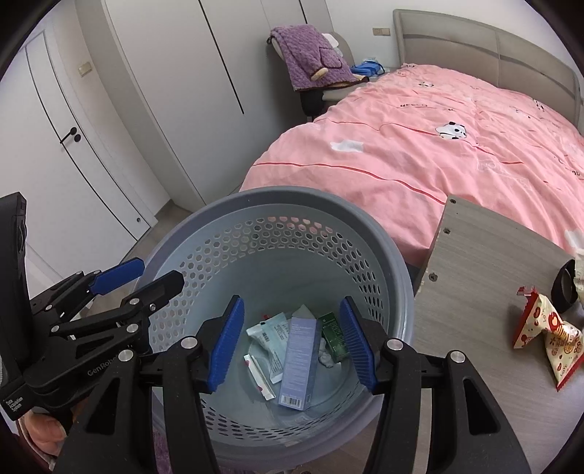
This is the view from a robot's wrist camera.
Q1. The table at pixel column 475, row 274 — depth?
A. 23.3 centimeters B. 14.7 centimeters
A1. B. 14.7 centimeters

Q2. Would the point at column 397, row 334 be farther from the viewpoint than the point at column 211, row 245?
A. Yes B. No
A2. B. No

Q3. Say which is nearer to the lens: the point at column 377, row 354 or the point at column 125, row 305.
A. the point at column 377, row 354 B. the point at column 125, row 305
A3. A. the point at column 377, row 354

